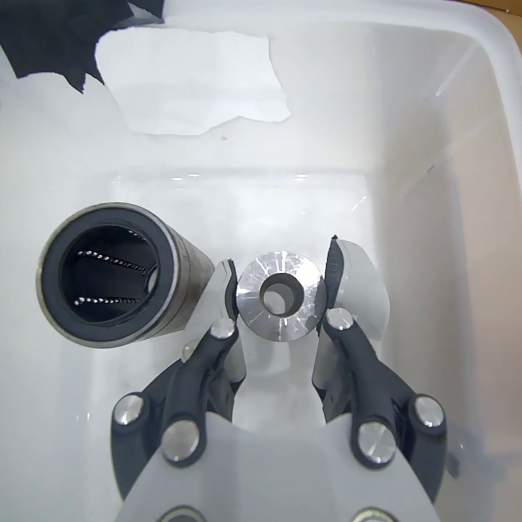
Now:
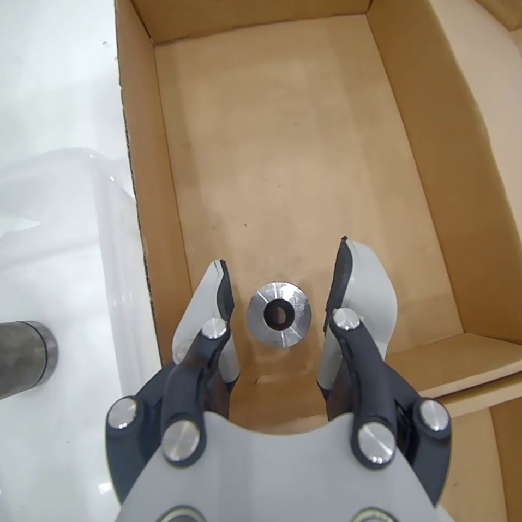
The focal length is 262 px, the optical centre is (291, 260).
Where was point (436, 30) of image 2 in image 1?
out of view
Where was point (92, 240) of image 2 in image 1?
[288, 170]
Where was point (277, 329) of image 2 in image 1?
moved
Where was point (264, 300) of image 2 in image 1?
moved
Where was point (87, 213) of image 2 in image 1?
[332, 126]
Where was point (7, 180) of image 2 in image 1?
[363, 21]
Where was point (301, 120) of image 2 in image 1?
hidden
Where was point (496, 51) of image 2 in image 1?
out of view
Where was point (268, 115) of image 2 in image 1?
hidden
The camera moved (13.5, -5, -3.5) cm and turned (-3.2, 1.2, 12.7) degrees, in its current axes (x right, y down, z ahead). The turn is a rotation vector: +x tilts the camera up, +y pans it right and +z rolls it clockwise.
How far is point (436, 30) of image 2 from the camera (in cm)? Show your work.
Match in image 1: out of view, so can't triangulate
Depth by eye ≈ 16.6 cm
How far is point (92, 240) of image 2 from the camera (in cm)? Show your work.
Match in image 1: (288, 170)
Lens distortion: too large to triangulate
Depth by eye ≈ 19.7 cm
